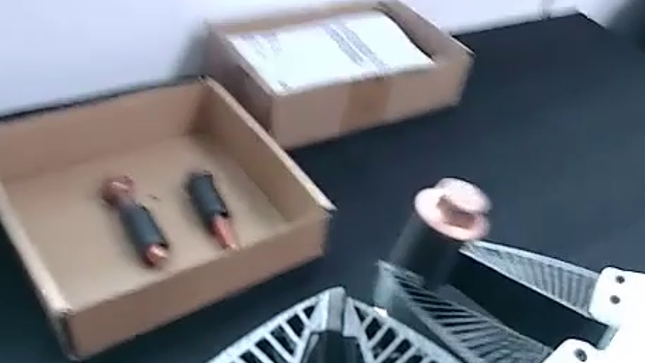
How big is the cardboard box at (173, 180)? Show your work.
Physical span ≈ 14.9 cm
Edge pixels: (16, 249), (270, 139)
Span in pixels = sqrt((270 - 16)^2 + (249 - 139)^2) = 277 px
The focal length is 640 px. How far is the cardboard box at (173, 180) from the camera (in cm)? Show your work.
Depth = focal length * physical span / span in pixels = 640 * 14.9 / 277 = 34.4 cm
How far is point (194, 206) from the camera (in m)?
0.383
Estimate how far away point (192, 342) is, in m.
0.328
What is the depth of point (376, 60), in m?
0.494
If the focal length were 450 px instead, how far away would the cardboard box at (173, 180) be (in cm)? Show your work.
Depth = focal length * physical span / span in pixels = 450 * 14.9 / 277 = 24.2 cm
